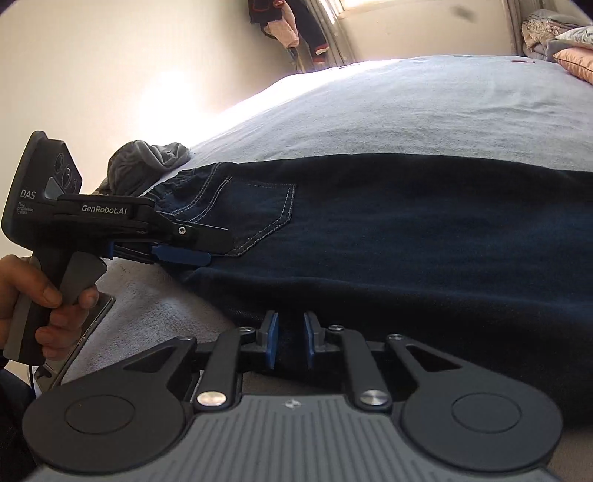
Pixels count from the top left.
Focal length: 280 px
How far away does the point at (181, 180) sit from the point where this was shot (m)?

approx. 0.383 meters

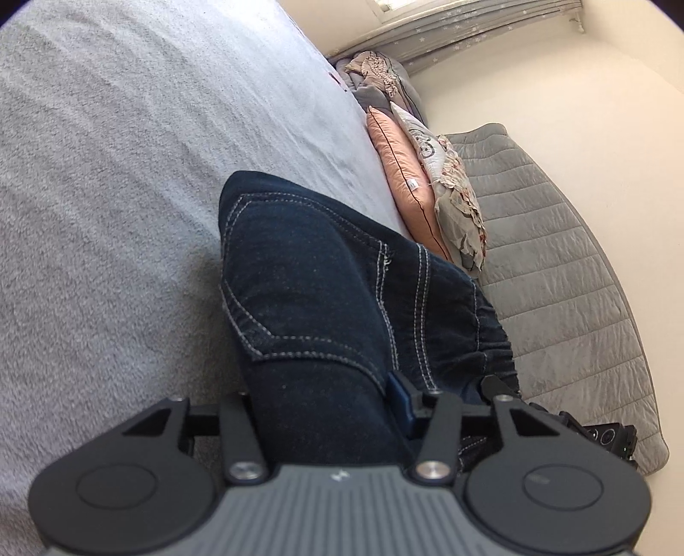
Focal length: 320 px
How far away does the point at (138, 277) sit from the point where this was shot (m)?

approx. 0.140 meters

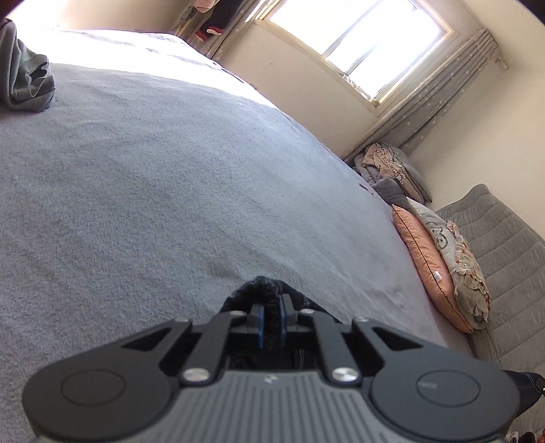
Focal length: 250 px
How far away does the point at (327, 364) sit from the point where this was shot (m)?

approx. 0.065 meters

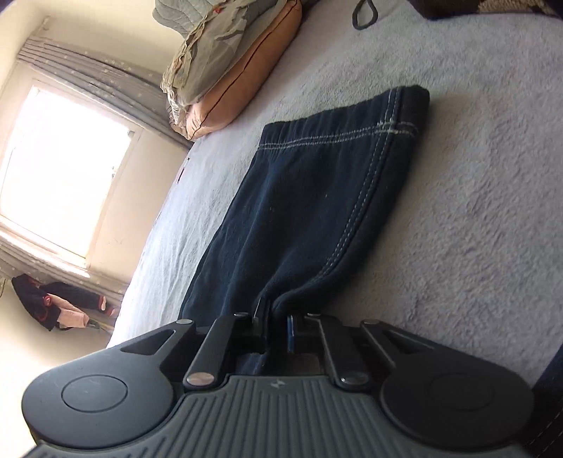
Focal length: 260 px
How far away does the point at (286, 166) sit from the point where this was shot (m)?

approx. 0.190 meters

